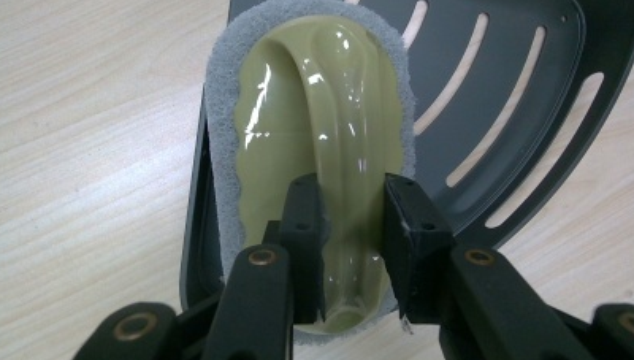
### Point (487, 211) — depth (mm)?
217 mm

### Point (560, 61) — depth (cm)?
22 cm

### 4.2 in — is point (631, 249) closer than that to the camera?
No

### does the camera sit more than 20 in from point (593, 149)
No

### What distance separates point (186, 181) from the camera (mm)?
199 mm

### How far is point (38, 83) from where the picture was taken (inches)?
7 in

